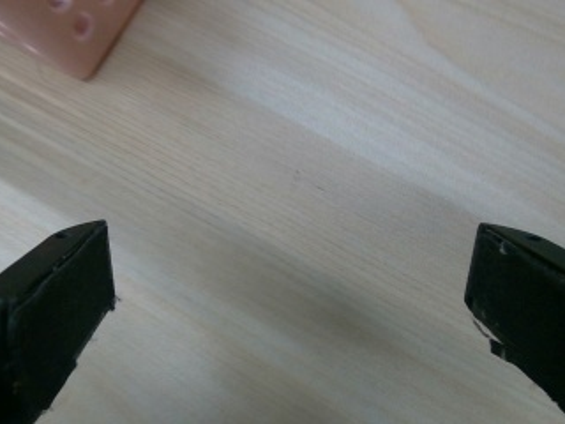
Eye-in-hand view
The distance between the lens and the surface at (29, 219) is 136 mm.
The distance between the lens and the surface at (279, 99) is 146 mm.
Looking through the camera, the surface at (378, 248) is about 139 mm away.
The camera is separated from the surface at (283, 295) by 135 mm.
